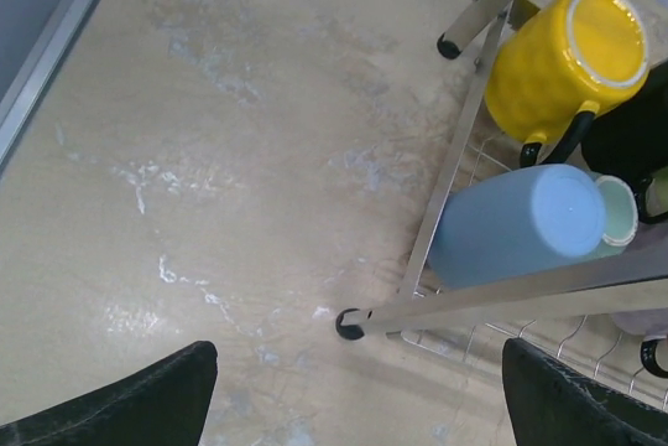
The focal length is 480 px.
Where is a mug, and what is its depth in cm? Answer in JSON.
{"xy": [574, 61], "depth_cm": 30.2}
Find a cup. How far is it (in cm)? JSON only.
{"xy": [536, 218], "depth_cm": 25.4}
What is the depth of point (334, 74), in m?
0.39
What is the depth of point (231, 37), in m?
0.36
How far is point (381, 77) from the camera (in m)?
0.40
